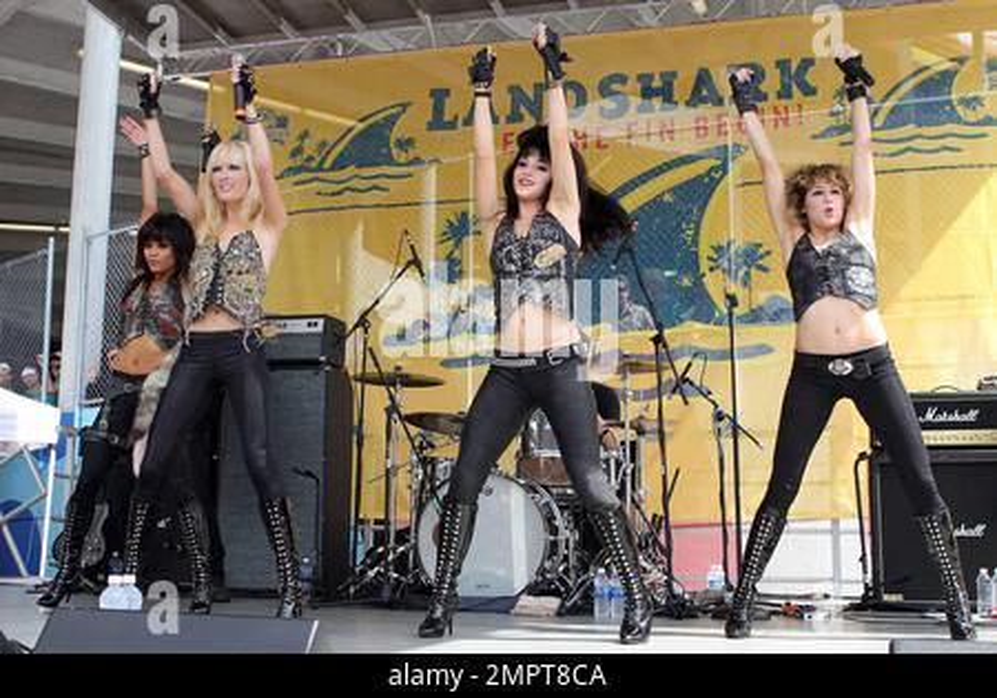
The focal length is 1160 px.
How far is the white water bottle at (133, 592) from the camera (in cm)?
477.9
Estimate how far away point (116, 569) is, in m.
4.639
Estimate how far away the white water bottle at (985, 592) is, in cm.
610.5
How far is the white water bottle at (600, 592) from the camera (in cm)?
637.1
